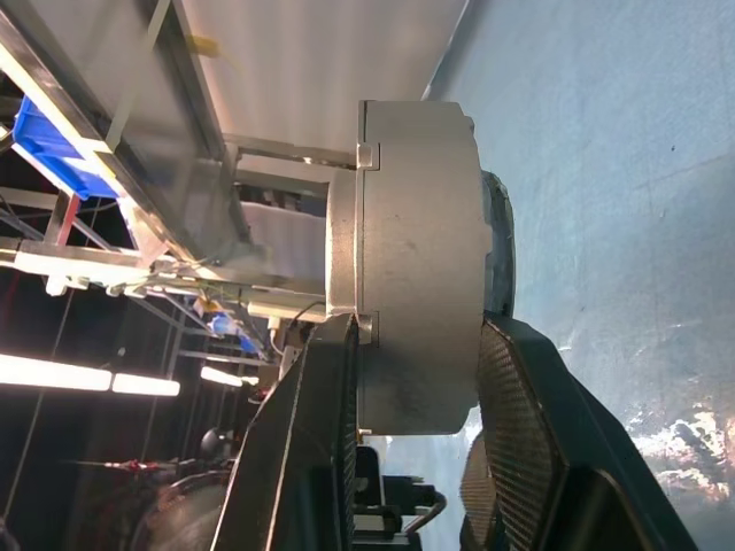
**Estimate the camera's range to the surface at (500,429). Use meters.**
roughly 0.079 meters

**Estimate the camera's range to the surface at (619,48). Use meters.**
roughly 0.249 meters

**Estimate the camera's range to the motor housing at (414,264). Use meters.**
roughly 0.091 meters

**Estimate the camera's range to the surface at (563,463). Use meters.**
roughly 0.059 meters

